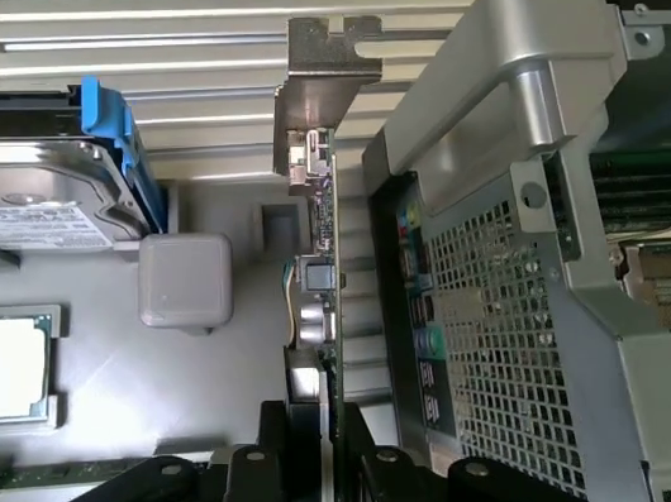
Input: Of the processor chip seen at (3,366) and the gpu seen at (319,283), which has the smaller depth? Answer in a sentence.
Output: The gpu is the nearer one.
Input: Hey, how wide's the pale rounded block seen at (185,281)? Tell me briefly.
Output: 2.8 centimeters
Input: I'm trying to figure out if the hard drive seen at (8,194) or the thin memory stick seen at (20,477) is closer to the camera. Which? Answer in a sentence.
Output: Pretty sure it's the hard drive.
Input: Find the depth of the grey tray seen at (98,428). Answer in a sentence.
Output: The depth is 26.4 centimeters.
